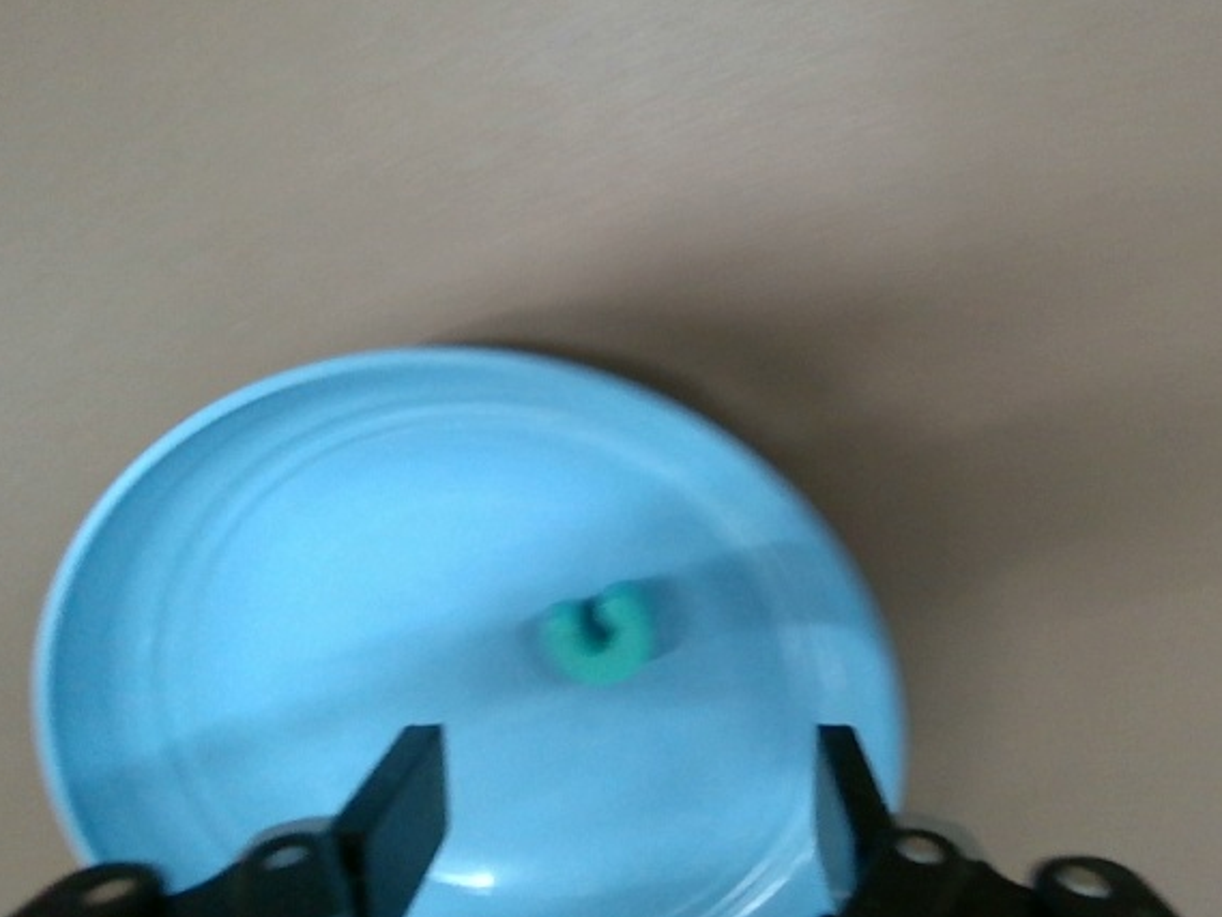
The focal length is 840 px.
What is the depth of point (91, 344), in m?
0.186
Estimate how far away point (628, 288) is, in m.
0.182
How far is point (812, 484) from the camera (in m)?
0.196
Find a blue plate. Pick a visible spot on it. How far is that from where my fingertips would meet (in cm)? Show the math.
Where the fingertips would meet: at (628, 758), depth: about 16.4 cm
Blue plate: at (357, 552), depth: about 19.6 cm
Ahead = object depth - fingertip depth = 19.6 - 16.4 = 3.2 cm
Right of the fingertips: about -6.6 cm
Down from the fingertips: about -3.6 cm
Distance = sqrt(ahead^2 + right^2 + down^2) = sqrt(3.2^2 + (-6.6)^2 + (-3.6)^2) = 8.2 cm
